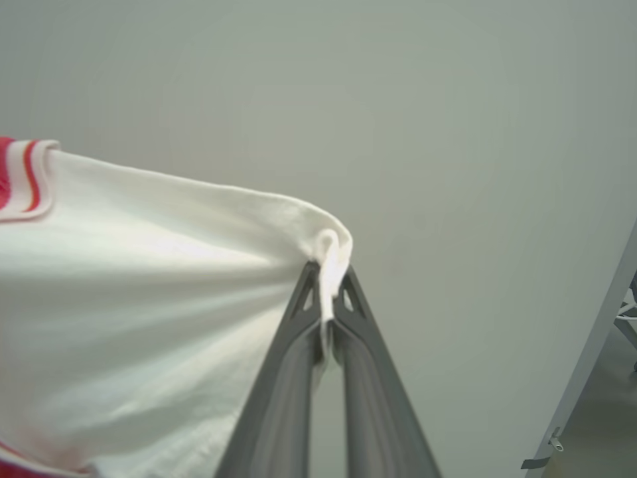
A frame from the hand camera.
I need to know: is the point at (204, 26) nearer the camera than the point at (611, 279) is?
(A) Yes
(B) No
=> A
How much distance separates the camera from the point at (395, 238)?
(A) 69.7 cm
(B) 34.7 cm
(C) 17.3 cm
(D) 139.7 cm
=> B
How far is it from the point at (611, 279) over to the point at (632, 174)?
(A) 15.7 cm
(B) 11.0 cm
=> B
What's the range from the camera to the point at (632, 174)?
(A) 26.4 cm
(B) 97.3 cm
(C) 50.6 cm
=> A
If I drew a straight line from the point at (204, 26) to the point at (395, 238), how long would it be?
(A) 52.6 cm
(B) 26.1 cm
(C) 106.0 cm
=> B
